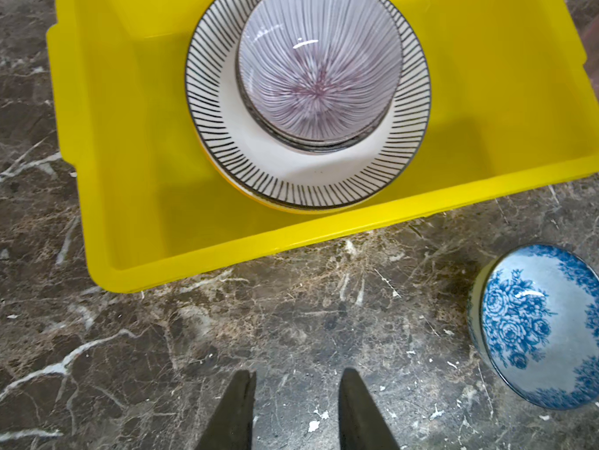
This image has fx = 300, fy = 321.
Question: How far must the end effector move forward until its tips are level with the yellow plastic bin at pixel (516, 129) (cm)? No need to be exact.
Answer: About 22 cm, forward only.

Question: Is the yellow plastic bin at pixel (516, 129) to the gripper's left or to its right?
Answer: Confirmed: right.

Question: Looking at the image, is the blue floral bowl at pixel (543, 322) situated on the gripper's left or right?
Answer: Right, I think.

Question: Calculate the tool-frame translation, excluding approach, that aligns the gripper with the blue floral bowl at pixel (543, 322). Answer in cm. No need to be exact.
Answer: Go 23 cm to the right and 11 cm down.

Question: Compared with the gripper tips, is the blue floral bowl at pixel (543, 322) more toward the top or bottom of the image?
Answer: The blue floral bowl at pixel (543, 322) is nearer the top of the image than the gripper tips.

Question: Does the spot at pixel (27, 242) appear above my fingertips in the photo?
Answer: Yes.

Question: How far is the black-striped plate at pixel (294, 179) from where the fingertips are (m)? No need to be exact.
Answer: I'd put it at 0.18 m.

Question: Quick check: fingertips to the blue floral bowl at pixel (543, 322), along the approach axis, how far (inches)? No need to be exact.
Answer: Looks like 6 in.

